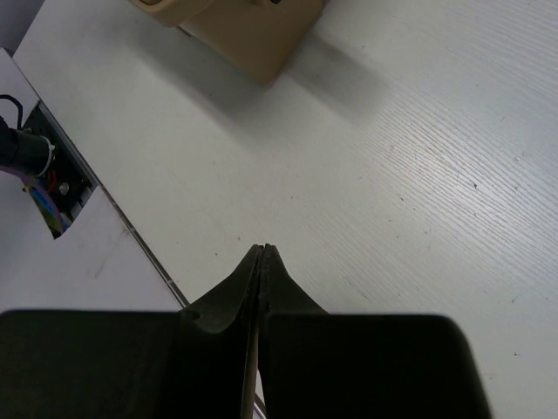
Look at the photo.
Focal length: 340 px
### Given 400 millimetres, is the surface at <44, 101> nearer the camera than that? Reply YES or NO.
NO.

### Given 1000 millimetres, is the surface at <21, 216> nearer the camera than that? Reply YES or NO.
YES.

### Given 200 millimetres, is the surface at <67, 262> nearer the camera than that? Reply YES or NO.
NO.

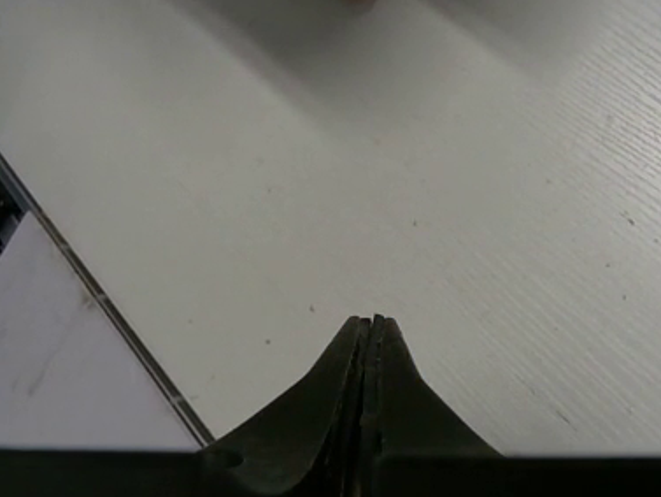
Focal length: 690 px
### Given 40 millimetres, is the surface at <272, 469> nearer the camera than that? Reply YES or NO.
NO.

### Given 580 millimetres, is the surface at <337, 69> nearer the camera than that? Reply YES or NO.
YES.

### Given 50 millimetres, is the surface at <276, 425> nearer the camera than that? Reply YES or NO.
NO.

